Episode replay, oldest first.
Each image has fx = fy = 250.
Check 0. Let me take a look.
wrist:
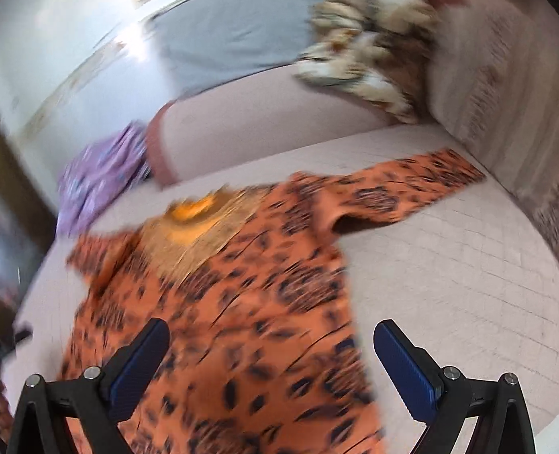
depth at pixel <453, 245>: 28.4 centimetres
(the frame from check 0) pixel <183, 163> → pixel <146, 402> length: 63.9 centimetres
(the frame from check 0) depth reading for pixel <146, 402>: 19.7 centimetres
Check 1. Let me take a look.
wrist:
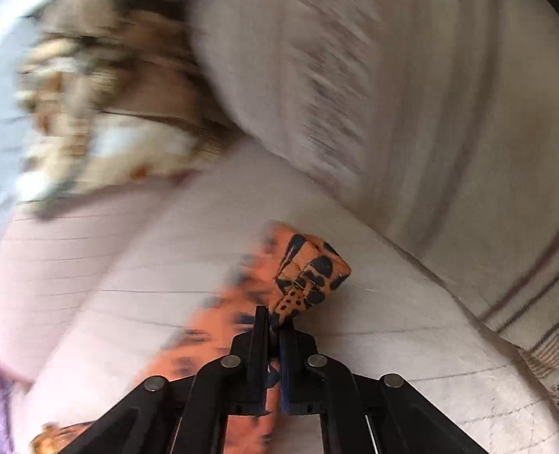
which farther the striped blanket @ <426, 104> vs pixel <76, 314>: Pixel <76, 314>
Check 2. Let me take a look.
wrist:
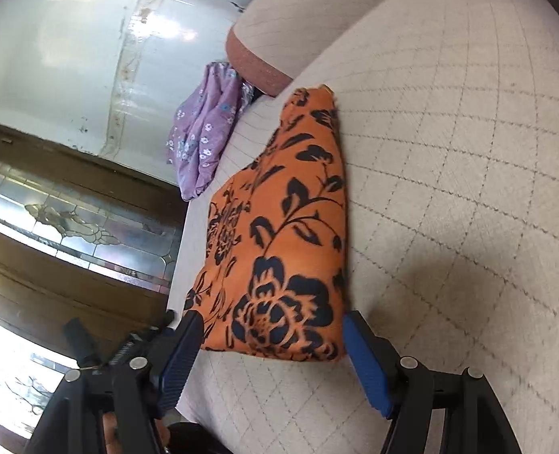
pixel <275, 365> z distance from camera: 20.0 centimetres
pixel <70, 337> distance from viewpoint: 16.6 centimetres
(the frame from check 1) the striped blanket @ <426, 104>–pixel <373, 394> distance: 12.0 centimetres
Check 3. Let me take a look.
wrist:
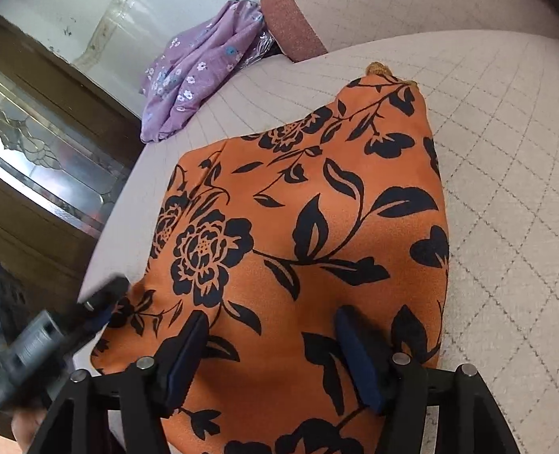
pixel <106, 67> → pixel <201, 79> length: 74.3 centimetres
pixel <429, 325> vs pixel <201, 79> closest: Pixel <429, 325>
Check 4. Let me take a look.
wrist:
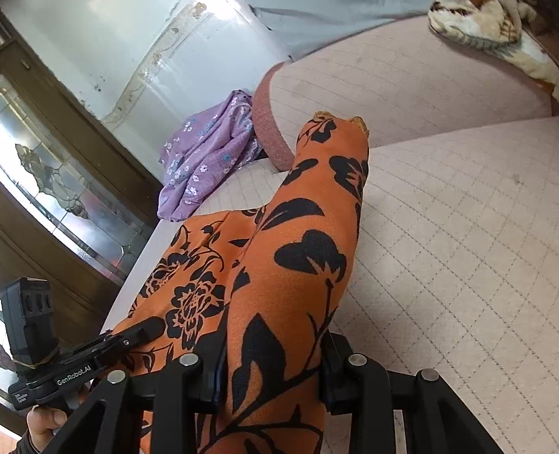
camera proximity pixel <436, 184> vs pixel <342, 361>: Pixel <342, 361>
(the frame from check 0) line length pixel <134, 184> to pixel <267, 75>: 55.5 centimetres
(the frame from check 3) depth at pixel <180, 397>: 6.3 centimetres
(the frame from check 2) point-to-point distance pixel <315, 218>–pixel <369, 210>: 4.7 centimetres
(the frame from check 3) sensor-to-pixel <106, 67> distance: 69.5 centimetres
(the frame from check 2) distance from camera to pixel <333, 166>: 20.5 centimetres
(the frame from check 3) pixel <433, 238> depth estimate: 8.8 centimetres
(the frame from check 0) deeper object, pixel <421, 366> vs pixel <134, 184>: Pixel <134, 184>
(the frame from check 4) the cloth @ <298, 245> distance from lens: 8.8 centimetres
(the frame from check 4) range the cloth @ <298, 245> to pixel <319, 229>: 1.1 centimetres
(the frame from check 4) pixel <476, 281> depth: 17.5 centimetres
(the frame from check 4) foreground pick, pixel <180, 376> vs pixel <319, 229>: Pixel <180, 376>
